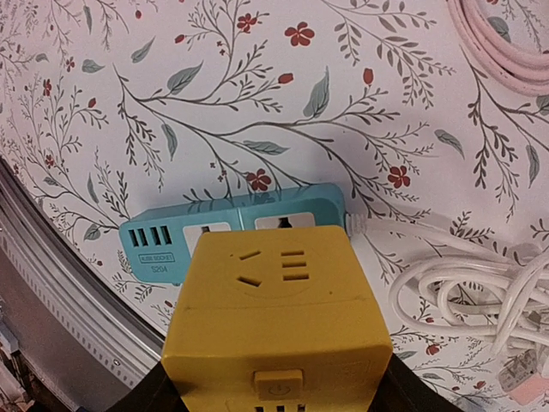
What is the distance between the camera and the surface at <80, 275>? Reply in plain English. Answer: The surface at <80, 275> sits about 27.5 centimeters away.
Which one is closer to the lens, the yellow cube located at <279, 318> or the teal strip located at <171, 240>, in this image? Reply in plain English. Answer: It looks like the yellow cube is nearer.
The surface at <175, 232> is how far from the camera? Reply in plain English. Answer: I'd estimate 18.1 centimeters.
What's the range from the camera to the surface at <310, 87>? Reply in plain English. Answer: About 16.5 centimeters from the camera.
